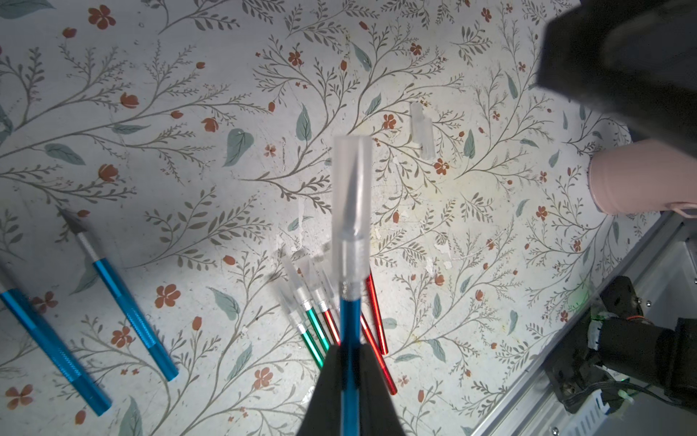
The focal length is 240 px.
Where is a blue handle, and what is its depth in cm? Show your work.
Location: (110, 277)
Edge pixels: (98, 260), (174, 376)
Span in the image = √((174 − 98)² + (376 − 260)²) = 139 px
Actual span ≈ 9.3 cm
Depth = focal length × actual span / span in the image = 240 × 9.3 / 139 = 16.1 cm
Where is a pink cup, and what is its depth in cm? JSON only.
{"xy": [623, 180], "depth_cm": 32.4}
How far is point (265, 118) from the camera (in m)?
0.214
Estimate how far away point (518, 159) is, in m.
0.312
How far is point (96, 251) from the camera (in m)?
0.165
